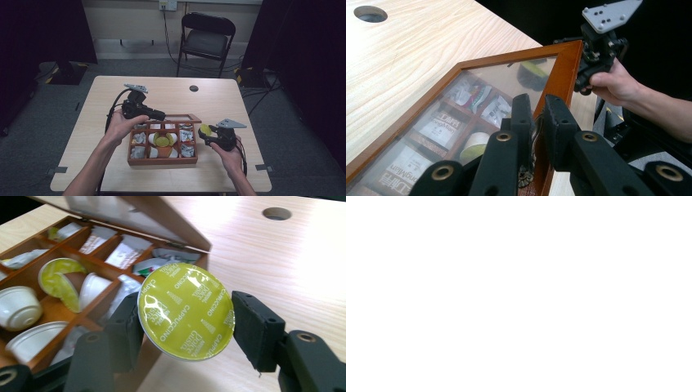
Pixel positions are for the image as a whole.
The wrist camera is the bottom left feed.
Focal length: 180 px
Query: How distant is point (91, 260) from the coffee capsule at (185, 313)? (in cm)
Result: 17.1 cm
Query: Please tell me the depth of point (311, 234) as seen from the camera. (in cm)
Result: 27.4 cm
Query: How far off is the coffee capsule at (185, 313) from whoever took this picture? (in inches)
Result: 3.2 in
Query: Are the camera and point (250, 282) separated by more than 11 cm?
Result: Yes
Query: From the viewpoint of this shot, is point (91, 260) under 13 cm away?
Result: No
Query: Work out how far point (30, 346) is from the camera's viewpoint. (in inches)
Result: 5.9 in
